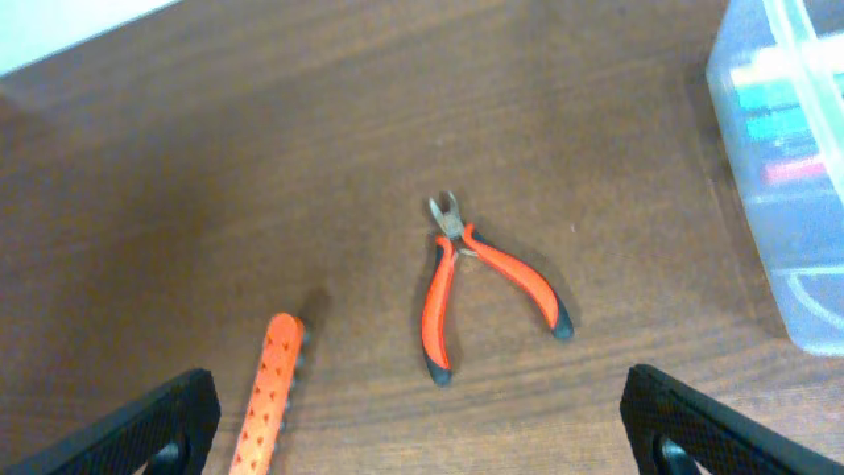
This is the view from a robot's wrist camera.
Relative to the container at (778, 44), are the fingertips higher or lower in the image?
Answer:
The fingertips are lower in the image.
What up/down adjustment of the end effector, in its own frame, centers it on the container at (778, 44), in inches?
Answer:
For the arm to point straight at the container at (778, 44), its up/down shift in the gripper's frame is 2.7 in up.
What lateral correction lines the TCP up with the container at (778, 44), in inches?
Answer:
Roughly 4.9 in to the right for the container at (778, 44).
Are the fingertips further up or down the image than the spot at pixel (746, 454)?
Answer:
The fingertips are further up in the image.
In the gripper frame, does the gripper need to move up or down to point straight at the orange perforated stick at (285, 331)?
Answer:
In the gripper's frame, the vertical direction toward the orange perforated stick at (285, 331) is down.
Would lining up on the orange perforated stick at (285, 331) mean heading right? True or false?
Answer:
False
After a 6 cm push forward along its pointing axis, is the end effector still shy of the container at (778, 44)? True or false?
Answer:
True
